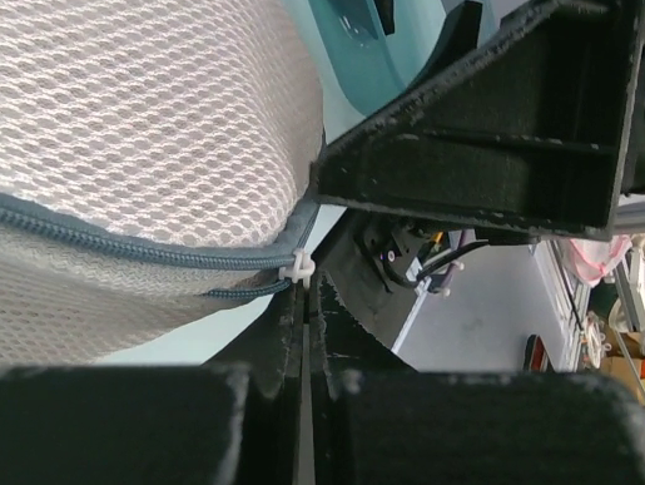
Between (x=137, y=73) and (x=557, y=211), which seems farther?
(x=557, y=211)

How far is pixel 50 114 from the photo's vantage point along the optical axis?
90mm

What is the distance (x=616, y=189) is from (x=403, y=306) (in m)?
0.344

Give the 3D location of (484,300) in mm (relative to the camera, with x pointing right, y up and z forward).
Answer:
(200, -71, 615)

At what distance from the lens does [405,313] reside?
471 millimetres

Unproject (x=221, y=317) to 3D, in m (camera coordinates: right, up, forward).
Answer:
(-0.064, -0.047, 0.311)

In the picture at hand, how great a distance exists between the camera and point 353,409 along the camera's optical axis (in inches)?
1.36

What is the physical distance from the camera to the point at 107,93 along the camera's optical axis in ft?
0.324

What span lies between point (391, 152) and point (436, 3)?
1.802 ft

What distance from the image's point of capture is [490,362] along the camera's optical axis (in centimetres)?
61.3

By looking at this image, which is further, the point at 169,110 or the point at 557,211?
the point at 557,211

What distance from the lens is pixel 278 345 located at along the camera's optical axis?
9.0 cm

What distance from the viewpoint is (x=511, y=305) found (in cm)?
68.3

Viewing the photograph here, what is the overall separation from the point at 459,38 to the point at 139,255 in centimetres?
18.0

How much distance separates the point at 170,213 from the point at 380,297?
35.1cm

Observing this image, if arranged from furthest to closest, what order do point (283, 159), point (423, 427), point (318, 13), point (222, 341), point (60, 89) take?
point (318, 13), point (222, 341), point (283, 159), point (60, 89), point (423, 427)

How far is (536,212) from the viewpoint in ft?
0.463

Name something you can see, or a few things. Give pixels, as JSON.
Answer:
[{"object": "small white tie", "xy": [303, 267]}]
